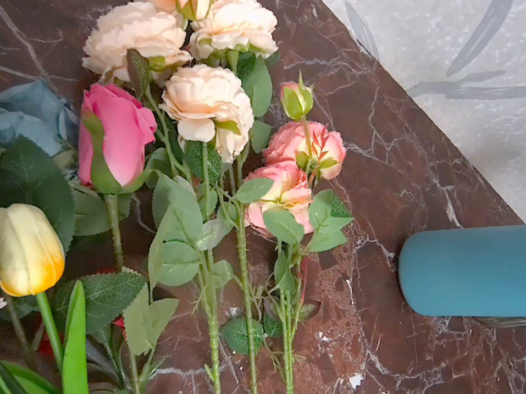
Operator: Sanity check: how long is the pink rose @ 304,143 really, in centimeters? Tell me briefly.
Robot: End to end, the pink rose @ 304,143 spans about 6.9 cm.
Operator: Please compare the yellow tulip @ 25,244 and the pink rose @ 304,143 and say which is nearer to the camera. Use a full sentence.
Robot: Depth-wise, of the yellow tulip @ 25,244 and the pink rose @ 304,143, the nearer is the yellow tulip.
